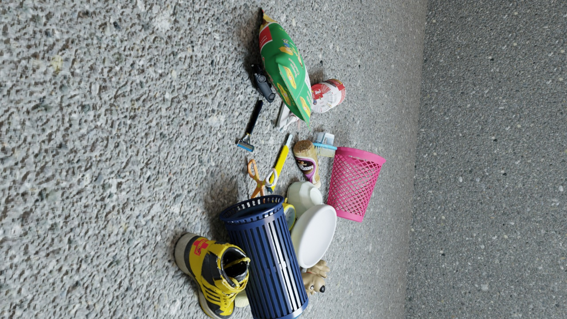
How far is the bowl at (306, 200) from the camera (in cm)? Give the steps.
Edge pixels: (289, 203), (316, 187)
Physical size parallel to the image plane ≈ 8.9 cm
Size in pixels = √((316 - 289)² + (203 - 187)²) = 31 px
Focal length ≈ 410 px
Distance from the camera = focal length × physical size / size in pixels = 410 × 8.9 / 31 = 117.7 cm
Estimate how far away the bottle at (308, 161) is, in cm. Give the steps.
Edge pixels: (302, 139), (317, 188)
Physical size parallel to the image plane ≈ 15.0 cm
Size in pixels = √((317 - 302)² + (188 - 139)²) = 51 px
Distance from the camera = focal length × physical size / size in pixels = 410 × 15.0 / 51 = 120.6 cm
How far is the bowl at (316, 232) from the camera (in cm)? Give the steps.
Edge pixels: (330, 205), (299, 266)
Physical size parallel to the image plane ≈ 18.2 cm
Size in pixels = √((330 - 299)² + (266 - 205)²) = 68 px
Distance from the camera = focal length × physical size / size in pixels = 410 × 18.2 / 68 = 109.7 cm
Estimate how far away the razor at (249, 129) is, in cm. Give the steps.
Edge pixels: (262, 100), (239, 146)
Physical size parallel to the image plane ≈ 12.1 cm
Size in pixels = √((262 - 239)² + (146 - 100)²) = 51 px
Distance from the camera = focal length × physical size / size in pixels = 410 × 12.1 / 51 = 97.3 cm
